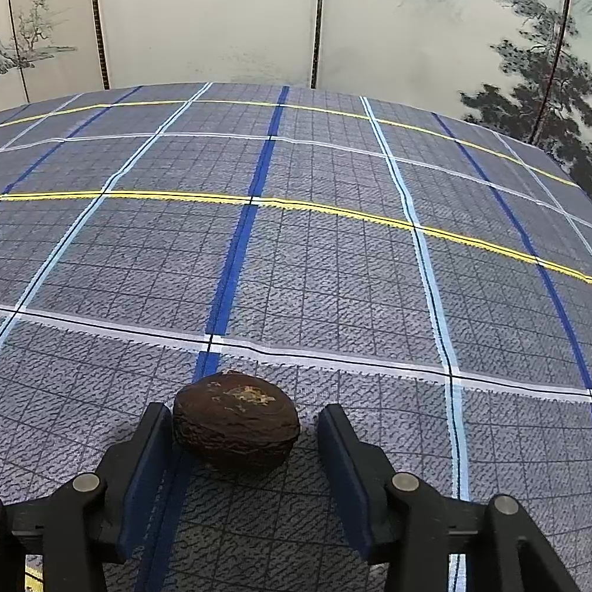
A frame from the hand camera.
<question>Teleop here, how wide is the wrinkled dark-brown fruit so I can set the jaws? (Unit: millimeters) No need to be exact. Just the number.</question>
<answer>39</answer>
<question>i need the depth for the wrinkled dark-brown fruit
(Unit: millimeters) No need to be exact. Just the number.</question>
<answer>103</answer>
